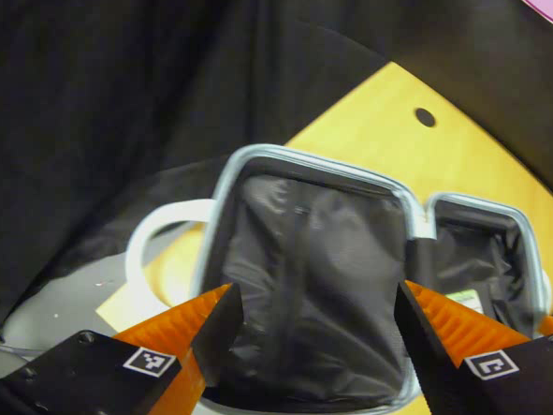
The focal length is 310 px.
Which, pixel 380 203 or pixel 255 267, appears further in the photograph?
pixel 380 203

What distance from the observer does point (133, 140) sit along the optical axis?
1.994 feet

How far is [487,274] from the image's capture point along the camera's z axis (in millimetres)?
347

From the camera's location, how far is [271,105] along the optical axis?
88.2 cm

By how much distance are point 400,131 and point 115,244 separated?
82.6 centimetres

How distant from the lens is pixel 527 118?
440 millimetres

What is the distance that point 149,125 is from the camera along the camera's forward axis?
0.62 m

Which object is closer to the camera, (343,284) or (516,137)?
(343,284)

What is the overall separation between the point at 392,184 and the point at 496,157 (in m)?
0.39

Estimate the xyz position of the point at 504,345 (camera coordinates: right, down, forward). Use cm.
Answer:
(7.4, 5.8, 7.0)

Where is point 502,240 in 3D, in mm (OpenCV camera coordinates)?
(354, 74, 376)

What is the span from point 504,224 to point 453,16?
1.517ft

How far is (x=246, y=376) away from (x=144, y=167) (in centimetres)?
63.3

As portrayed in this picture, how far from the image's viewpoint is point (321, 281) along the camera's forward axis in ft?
0.94

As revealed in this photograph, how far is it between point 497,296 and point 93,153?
2.525ft

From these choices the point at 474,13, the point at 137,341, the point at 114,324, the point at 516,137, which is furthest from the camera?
the point at 516,137

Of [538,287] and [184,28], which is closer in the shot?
[538,287]

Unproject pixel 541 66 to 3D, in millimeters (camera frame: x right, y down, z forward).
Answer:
(498, -293, 337)

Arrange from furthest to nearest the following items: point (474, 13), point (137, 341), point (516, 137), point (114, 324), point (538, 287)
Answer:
point (516, 137), point (474, 13), point (538, 287), point (114, 324), point (137, 341)

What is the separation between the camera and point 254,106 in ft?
2.90

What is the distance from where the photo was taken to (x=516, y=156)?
0.52 metres

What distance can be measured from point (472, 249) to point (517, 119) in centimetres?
38.0

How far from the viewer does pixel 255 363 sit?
0.786 feet
